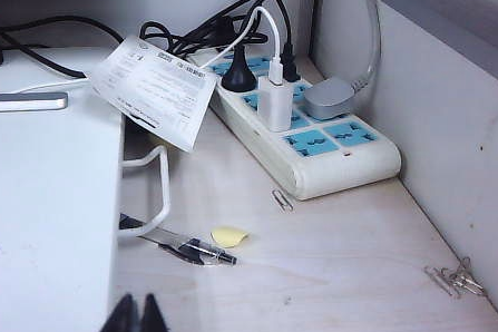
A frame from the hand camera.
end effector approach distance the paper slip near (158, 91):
335 mm.
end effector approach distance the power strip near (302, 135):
299 mm.
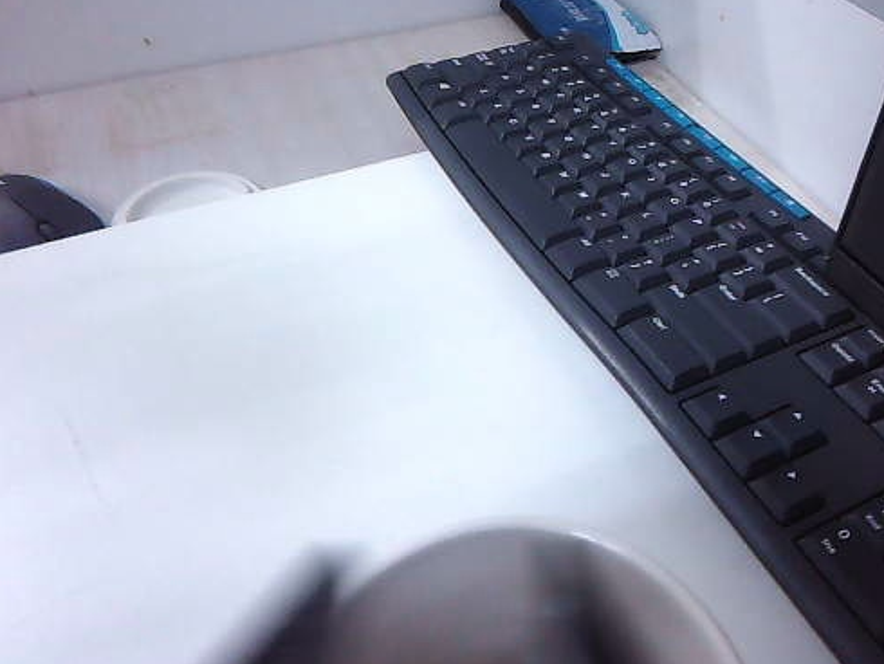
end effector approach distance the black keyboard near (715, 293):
230 mm.
